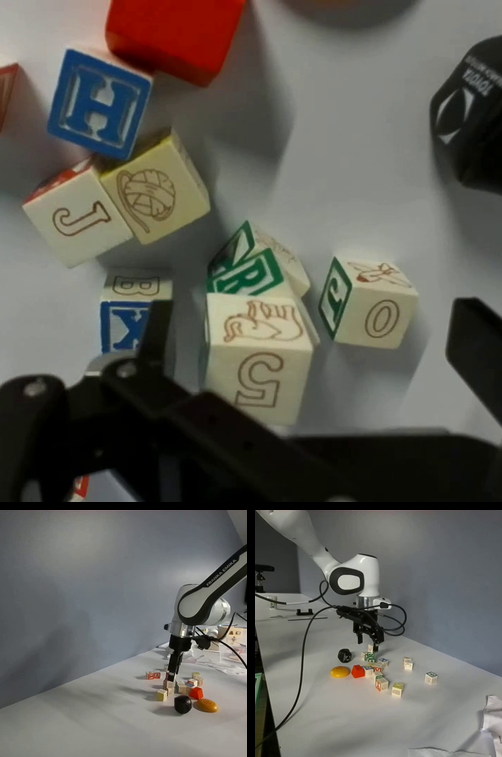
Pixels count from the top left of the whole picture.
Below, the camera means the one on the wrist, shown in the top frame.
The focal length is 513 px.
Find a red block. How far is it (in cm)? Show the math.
Position in the image: (176, 34)
Edge pixels: (106, 43), (232, 43)
Apparent span = 232 - 106 = 126 px
True span ≈ 4.3 cm
Distance from the camera = focal length × true span / apparent span = 513 × 4.3 / 126 = 17.5 cm
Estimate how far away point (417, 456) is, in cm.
9.0
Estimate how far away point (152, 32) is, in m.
0.161
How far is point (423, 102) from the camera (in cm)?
20.6
